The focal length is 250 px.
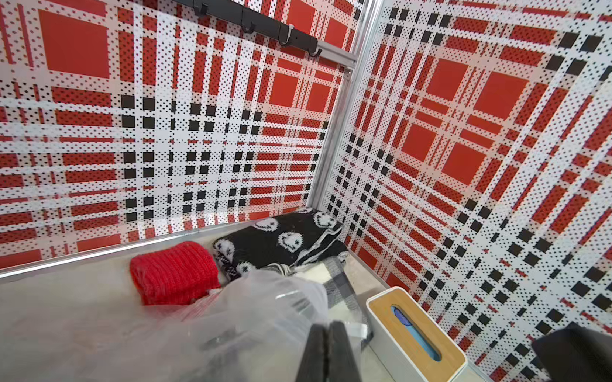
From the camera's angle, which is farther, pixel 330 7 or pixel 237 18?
pixel 330 7

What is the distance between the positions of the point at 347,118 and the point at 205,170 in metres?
0.431

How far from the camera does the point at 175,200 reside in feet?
2.004

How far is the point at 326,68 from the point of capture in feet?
2.190

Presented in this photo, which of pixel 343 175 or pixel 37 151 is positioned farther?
pixel 343 175

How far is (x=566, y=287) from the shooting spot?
1.395 ft

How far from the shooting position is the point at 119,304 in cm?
43.6

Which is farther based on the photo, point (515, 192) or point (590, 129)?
point (515, 192)

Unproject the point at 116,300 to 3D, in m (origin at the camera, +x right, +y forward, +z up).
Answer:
(-0.317, 0.442, -0.173)

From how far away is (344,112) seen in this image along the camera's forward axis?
751 mm

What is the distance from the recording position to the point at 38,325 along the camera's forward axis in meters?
0.385

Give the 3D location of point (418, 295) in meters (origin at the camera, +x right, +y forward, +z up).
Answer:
(0.305, 0.647, -0.266)

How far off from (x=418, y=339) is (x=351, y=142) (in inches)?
20.27

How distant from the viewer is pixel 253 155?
674 millimetres

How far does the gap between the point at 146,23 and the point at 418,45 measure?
552 mm

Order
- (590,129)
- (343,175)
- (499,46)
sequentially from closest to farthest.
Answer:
(590,129) → (499,46) → (343,175)

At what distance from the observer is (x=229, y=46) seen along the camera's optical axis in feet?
1.653

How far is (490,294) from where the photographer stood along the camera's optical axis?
0.521m

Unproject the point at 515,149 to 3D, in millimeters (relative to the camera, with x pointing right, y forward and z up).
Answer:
(417, 464, 78)

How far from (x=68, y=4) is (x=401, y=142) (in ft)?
2.111

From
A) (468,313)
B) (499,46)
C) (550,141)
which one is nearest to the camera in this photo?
(550,141)

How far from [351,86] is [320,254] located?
0.454m

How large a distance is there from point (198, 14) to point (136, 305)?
0.456 metres
